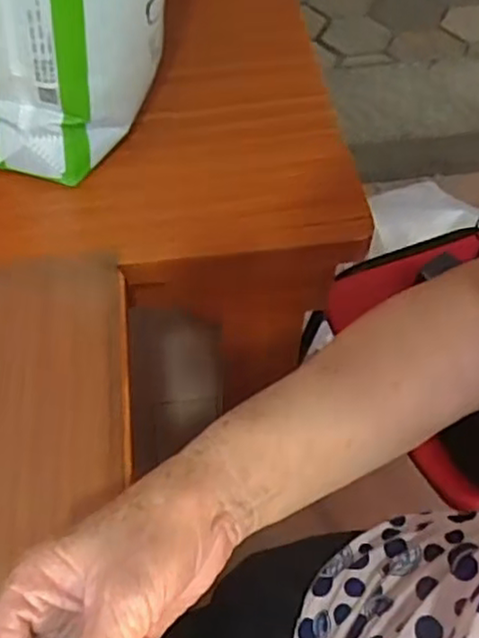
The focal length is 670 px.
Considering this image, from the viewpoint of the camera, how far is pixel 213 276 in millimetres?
568

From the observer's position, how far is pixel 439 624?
1.203 ft

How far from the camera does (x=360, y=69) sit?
206.1 centimetres

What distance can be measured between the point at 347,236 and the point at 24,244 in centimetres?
26.7

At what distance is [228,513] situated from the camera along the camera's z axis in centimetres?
28.9

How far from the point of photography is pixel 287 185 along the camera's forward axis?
58.9 centimetres

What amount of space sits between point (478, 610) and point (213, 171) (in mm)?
408

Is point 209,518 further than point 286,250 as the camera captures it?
No

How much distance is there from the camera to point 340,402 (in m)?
0.334

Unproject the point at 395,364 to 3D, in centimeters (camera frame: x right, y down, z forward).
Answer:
(7.8, 2.4, 35.5)

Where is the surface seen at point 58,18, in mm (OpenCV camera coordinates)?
(-128, -209, 467)

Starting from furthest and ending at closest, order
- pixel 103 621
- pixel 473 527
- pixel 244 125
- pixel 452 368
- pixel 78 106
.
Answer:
pixel 244 125
pixel 78 106
pixel 473 527
pixel 452 368
pixel 103 621

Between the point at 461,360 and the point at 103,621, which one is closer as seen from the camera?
the point at 103,621

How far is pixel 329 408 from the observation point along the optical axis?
32.9 cm

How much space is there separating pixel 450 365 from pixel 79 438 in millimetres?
227

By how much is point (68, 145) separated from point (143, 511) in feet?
1.290

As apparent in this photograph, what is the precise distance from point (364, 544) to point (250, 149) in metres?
0.349

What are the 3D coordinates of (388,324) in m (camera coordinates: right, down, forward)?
(0.077, 0.004, 0.369)

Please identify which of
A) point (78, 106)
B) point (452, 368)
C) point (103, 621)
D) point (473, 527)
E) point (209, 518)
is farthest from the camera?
point (78, 106)

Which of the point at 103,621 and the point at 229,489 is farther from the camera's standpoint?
the point at 229,489

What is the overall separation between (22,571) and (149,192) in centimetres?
39.3

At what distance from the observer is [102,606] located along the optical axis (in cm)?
23.9

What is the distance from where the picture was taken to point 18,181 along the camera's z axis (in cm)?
58.8
